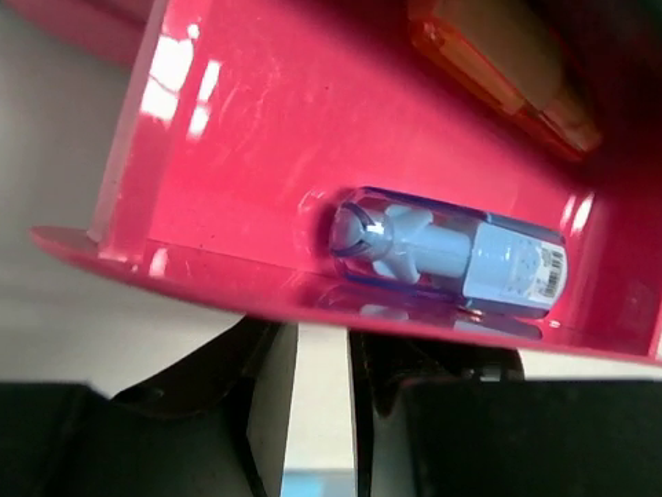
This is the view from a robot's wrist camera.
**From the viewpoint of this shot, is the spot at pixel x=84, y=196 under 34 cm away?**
yes

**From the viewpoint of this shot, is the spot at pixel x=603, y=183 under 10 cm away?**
no

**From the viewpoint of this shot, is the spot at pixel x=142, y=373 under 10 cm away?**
no

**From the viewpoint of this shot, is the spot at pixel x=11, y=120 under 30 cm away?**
yes

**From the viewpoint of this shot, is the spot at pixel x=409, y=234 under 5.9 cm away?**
no

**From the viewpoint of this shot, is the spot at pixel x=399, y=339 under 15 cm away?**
yes

